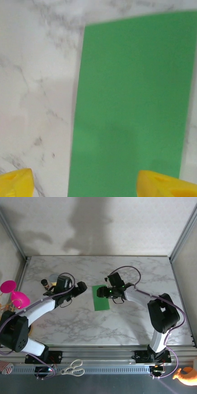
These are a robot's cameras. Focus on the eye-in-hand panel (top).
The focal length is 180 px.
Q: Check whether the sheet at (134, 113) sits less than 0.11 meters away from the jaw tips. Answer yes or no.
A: Yes
